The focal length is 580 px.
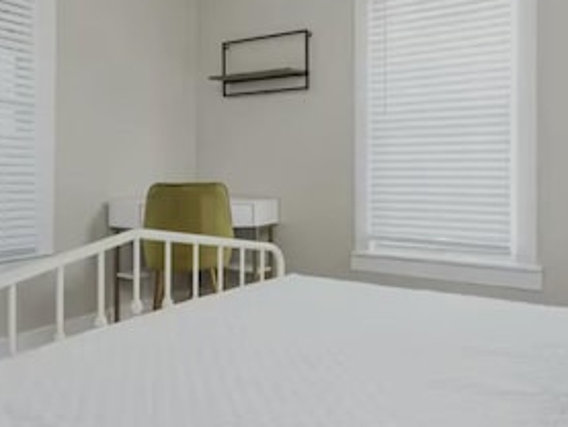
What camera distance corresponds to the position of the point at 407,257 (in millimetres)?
3248

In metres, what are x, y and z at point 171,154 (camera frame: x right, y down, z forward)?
(-0.75, -0.41, 3.98)

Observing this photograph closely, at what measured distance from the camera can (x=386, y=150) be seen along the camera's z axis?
3.29 metres

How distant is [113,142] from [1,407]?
2.63 metres

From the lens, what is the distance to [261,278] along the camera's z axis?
260 centimetres

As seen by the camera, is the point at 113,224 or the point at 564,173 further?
the point at 113,224

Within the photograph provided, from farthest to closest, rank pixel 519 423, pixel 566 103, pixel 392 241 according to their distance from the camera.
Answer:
pixel 392 241, pixel 566 103, pixel 519 423

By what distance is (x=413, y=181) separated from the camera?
321cm

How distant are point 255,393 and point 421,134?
2249 mm

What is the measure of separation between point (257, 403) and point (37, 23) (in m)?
2.72

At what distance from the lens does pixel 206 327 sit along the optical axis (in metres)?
1.70

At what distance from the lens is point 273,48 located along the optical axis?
3662 millimetres

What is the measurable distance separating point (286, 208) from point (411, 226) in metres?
0.85

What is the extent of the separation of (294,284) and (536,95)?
1.56 m

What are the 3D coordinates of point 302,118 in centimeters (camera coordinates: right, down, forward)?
(12, -61, 359)

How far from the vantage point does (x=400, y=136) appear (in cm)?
323

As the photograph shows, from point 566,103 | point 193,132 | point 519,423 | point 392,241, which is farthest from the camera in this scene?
point 193,132

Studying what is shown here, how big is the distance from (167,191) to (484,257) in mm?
1687

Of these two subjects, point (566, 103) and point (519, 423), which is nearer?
point (519, 423)

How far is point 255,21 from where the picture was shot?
12.2 feet

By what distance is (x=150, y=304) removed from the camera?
367 centimetres

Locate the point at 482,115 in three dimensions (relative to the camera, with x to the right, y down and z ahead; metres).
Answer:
(1.04, -0.51, 2.95)
